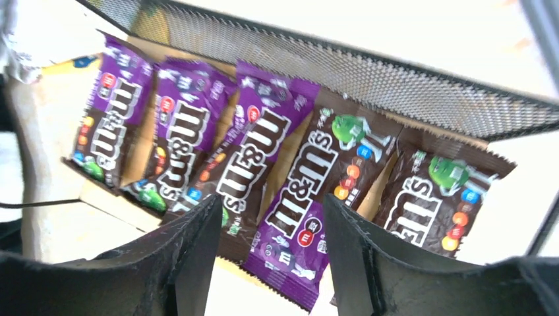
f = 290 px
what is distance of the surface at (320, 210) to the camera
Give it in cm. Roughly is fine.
18 centimetres

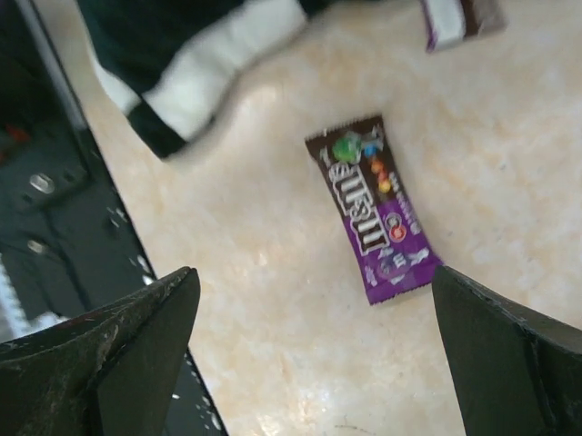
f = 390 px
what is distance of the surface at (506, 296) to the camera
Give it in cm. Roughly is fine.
29 centimetres

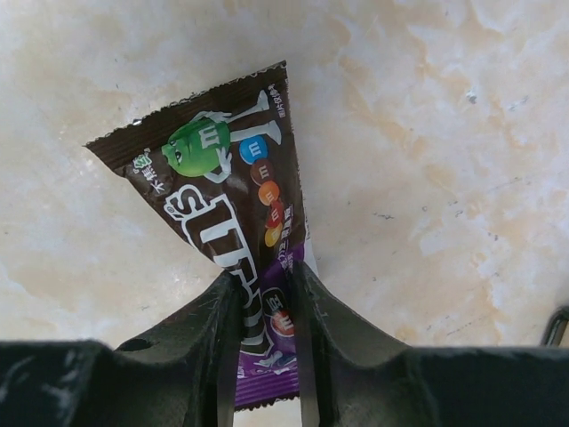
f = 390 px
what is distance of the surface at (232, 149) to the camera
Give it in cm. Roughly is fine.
13 centimetres

